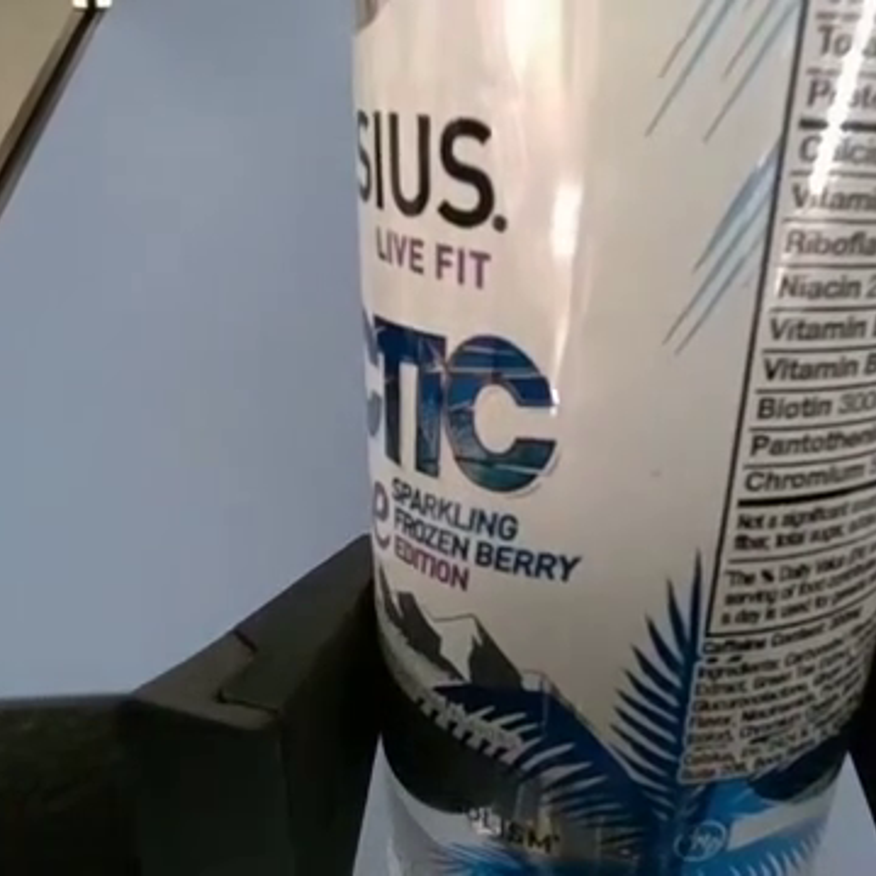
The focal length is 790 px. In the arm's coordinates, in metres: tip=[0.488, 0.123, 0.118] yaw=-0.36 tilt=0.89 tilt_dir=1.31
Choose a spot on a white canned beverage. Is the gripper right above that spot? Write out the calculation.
White canned beverage: at (680, 178)
Going straight down, the gripper lands at: (620, 576)
Offset right in the image ≈ 0.006 m
Offset up in the image ≈ 0.006 m
Image right, in the arm's axes = (cos(yaw), sin(yaw)) = (cos(-0.36), sin(-0.36)) = (0.936, -0.352)
Image up, in the arm's axes = (-sin(yaw), cos(yaw)) = (0.352, 0.936)
Move = offset right * image right + offset up * image up = 0.006 * (0.936, -0.352) + 0.006 * (0.352, 0.936) = (0.008, 0.004) m
Target = tip + move = (0.488, 0.123) + (0.008, 0.004) = (0.496, 0.127) m
Length of the move = sqrt(0.008^2 + 0.004^2) = 0.009 m
Lined up (within 0.02 m)? 0.009 < 0.02, so yes
